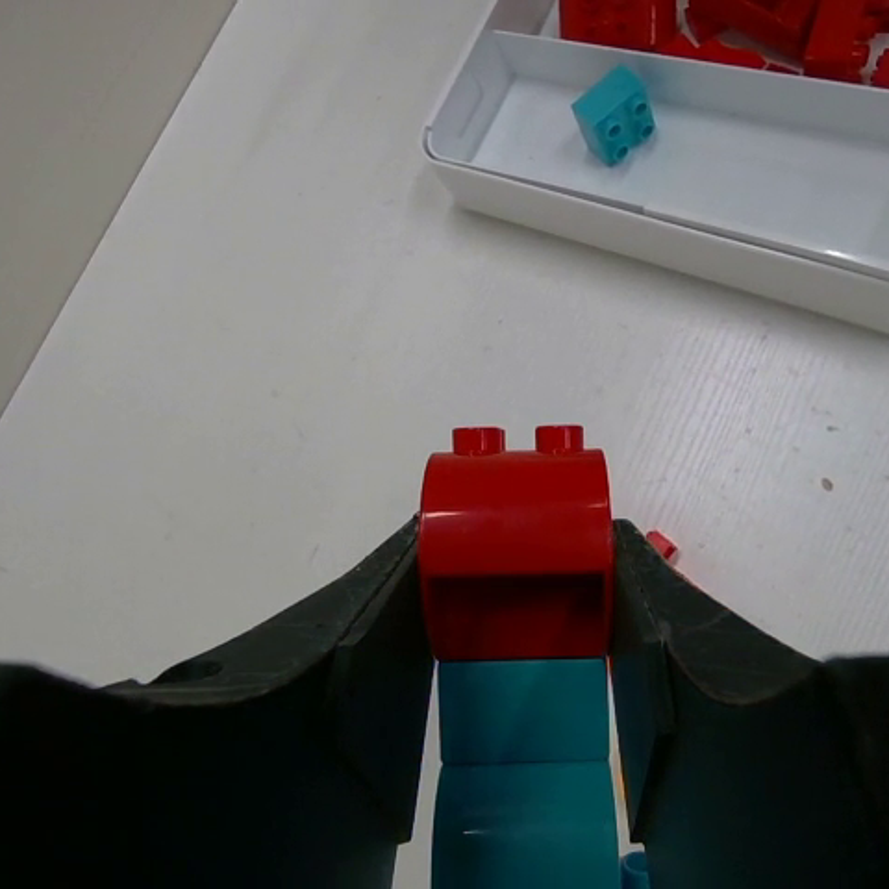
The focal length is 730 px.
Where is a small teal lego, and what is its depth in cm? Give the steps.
Pixel: (613, 115)
Opposite edges: (586, 141), (645, 91)
Apparent size = √((645 − 586)² + (141 − 91)²) = 77 px
True size ≈ 3.6 cm
Depth = focal length × true size ÷ apparent size = 730 × 3.6 ÷ 77 = 34.1 cm
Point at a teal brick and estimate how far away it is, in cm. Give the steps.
Pixel: (532, 825)
Opposite edges: (434, 826), (615, 826)
Apparent size = 615 − 434 = 181 px
True size ≈ 3.0 cm
Depth = focal length × true size ÷ apparent size = 730 × 3.0 ÷ 181 = 12.1 cm
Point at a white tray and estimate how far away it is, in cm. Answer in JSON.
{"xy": [865, 204], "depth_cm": 32.3}
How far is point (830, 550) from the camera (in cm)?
29.9
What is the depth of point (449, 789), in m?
0.125
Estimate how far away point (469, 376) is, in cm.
37.2
